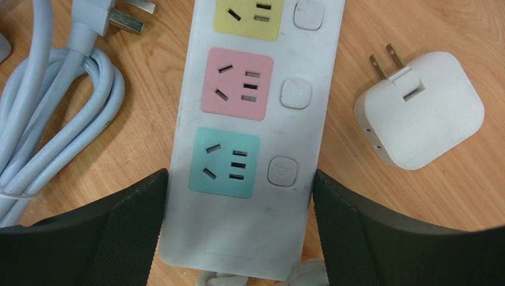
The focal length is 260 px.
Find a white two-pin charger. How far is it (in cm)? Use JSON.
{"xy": [423, 109], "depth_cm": 15.1}
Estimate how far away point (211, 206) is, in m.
0.135
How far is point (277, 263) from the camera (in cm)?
13.8
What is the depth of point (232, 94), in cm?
13.3
